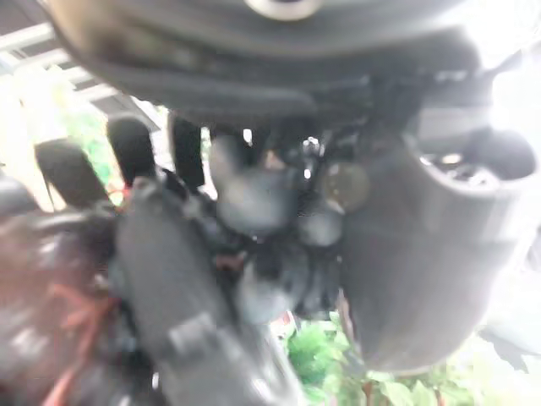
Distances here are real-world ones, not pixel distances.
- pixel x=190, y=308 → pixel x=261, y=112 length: 57 millimeters.
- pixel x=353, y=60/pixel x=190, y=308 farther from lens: Pixel x=190, y=308.
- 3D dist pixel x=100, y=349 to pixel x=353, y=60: 99 millimeters.
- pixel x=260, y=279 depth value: 74 millimeters.
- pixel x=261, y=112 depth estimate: 63 millimeters.
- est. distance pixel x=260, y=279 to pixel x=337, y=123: 48 millimeters.
